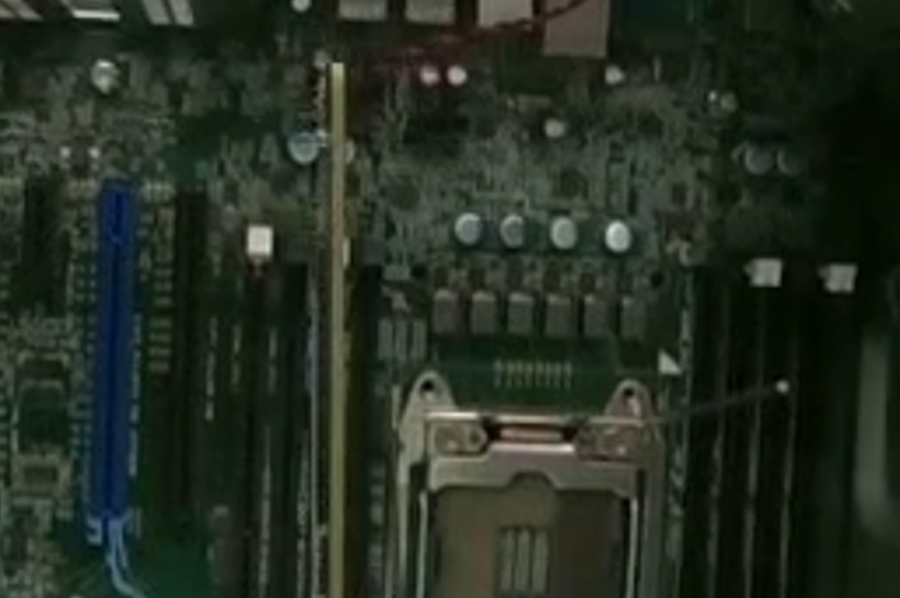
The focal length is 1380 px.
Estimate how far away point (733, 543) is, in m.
0.386
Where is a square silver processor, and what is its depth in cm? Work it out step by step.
Pixel: (530, 508)
Edge pixels: (404, 543), (663, 543)
Size in pixels = 663 - 404 = 259 px
True size: about 7.3 cm
Distance from the camera = focal length * true size / size in pixels = 1380 * 7.3 / 259 = 38.9 cm
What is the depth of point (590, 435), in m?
0.383
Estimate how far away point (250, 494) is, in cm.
38.3
